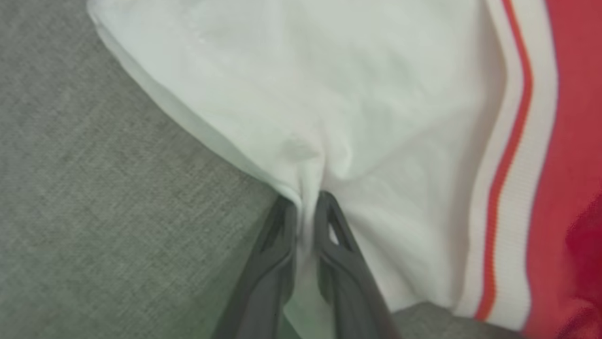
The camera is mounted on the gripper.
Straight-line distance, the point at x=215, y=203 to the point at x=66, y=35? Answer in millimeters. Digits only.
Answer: 56
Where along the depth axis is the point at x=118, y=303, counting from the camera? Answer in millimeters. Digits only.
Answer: 78
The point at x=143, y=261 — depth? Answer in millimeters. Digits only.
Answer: 79
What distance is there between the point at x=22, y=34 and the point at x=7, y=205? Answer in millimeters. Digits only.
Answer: 43
